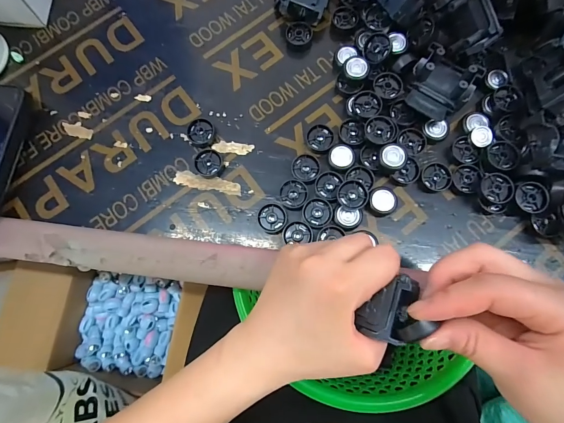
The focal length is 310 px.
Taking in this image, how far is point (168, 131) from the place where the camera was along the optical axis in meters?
0.28

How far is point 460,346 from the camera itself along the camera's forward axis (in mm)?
167

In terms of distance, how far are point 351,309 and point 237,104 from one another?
207mm

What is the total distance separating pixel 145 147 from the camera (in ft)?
0.92

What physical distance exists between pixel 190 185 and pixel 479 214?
247 mm

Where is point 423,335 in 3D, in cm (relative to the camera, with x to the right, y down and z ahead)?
(7.7, 6.7, 17.0)

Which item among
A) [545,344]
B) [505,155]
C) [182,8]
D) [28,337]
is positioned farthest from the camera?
[28,337]

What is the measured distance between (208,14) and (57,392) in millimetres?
616

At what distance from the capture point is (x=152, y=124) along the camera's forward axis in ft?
0.94

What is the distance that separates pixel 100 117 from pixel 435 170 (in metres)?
0.30

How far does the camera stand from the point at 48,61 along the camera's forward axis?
0.992 ft

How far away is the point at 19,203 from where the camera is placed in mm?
275

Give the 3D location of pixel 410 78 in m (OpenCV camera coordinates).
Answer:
(0.113, -0.117, 0.274)

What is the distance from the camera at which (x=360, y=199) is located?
0.823 ft

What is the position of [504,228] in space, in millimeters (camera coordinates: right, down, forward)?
(183, 14, 256)

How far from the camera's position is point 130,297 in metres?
0.85

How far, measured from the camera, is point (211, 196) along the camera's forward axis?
272 mm

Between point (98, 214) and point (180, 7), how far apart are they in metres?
0.22

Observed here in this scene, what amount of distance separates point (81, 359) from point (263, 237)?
0.84 meters

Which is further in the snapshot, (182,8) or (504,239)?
(182,8)

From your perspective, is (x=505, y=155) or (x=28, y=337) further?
(x=28, y=337)

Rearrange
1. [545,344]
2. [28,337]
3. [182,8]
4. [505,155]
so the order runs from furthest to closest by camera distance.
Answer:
[28,337]
[182,8]
[505,155]
[545,344]

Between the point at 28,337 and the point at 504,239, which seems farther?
the point at 28,337
